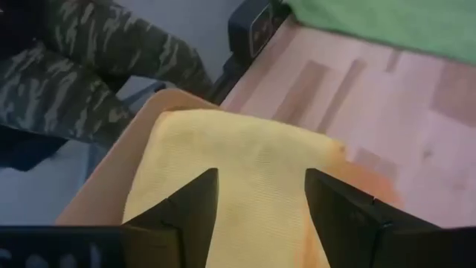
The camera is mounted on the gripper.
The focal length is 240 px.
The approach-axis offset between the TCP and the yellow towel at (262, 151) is 4.9 centimeters.
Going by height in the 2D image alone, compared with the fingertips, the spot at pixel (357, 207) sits lower.
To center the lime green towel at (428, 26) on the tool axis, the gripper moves 21.6 centimeters right and 7.8 centimeters up.
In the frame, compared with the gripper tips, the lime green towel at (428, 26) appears higher.
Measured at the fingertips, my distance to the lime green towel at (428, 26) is 31.6 centimeters.
